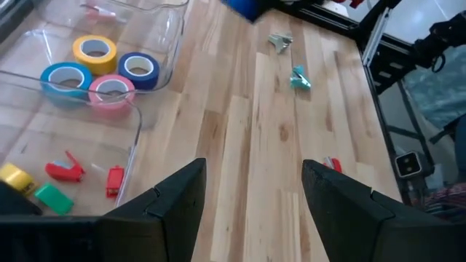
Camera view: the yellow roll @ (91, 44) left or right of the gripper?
For the yellow roll @ (91, 44), it's left.
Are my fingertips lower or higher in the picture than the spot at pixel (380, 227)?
In the picture, the fingertips appear higher than the spot at pixel (380, 227).
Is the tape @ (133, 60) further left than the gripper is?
Yes
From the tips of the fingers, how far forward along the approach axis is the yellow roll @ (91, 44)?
About 30.7 centimeters.
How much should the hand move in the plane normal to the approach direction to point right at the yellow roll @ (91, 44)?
It's 24.3 centimeters to the left and 6.2 centimeters up in the gripper's frame.
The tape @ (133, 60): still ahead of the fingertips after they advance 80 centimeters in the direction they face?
No
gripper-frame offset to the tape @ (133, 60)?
In the tool frame, the offset from the fingertips to the tape @ (133, 60) is 17.7 centimeters to the left, 3.5 centimeters up and 30.5 centimeters forward.
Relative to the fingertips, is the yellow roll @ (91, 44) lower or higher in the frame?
In the frame, the yellow roll @ (91, 44) appears higher than the fingertips.
